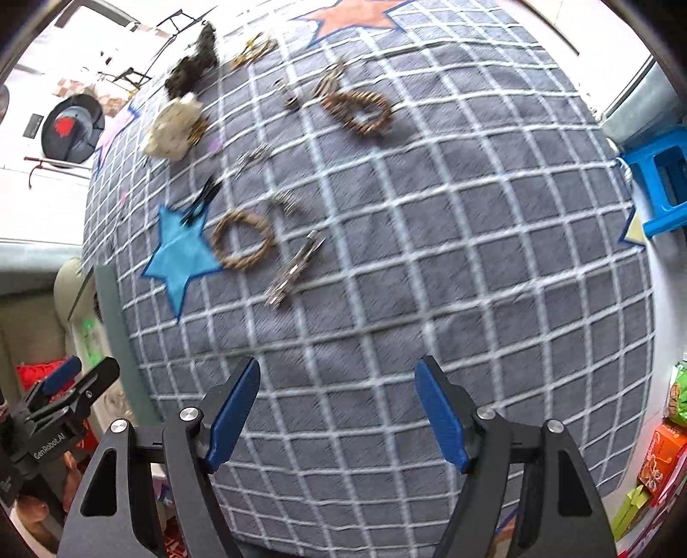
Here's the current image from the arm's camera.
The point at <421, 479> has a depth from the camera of 17 cm.
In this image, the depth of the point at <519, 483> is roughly 14 cm.
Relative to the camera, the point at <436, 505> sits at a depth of 16 cm.
